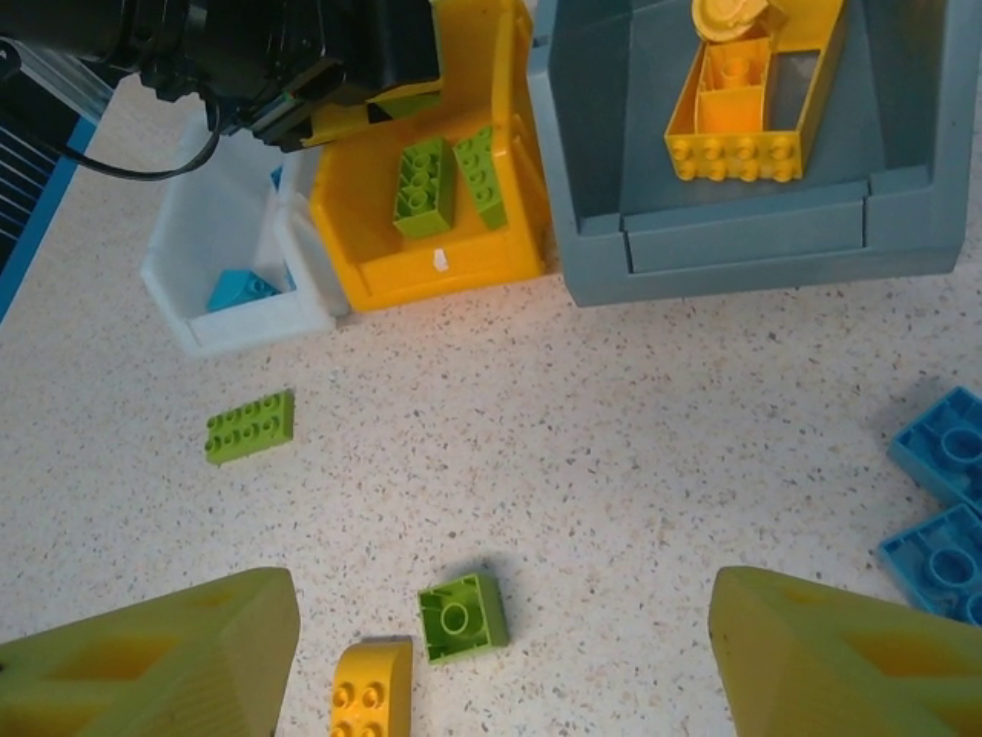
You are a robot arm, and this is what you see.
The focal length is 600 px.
**If a laser pointer held at the blue bricks put its dot on the orange brick at (372, 694), in which direction across the image was it shining, right or left?
[A] right [B] left**
B

**Taking image rows numbered from the top, is the row of the orange brick at (372, 694) minus the row of the blue bricks positive or negative?
[A] positive [B] negative**
A

**As a diptych made by cutting this image in two, which panel shows the blue bricks, right or left?
[A] left [B] right**
B

